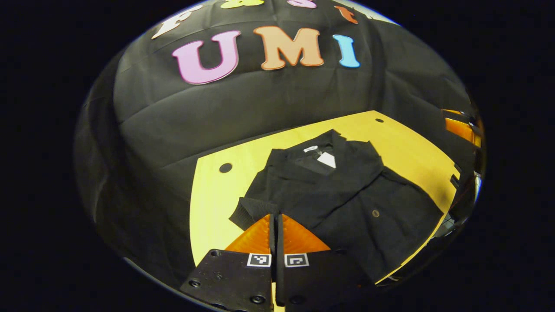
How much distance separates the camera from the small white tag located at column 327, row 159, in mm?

About 408 mm.

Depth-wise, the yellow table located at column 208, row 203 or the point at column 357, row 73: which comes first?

The yellow table located at column 208, row 203.

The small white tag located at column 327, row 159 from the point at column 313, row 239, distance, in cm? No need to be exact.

About 35 cm.

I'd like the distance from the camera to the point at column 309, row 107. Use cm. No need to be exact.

About 65 cm.

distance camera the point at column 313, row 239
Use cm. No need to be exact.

About 8 cm.

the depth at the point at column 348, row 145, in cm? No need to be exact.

About 43 cm.

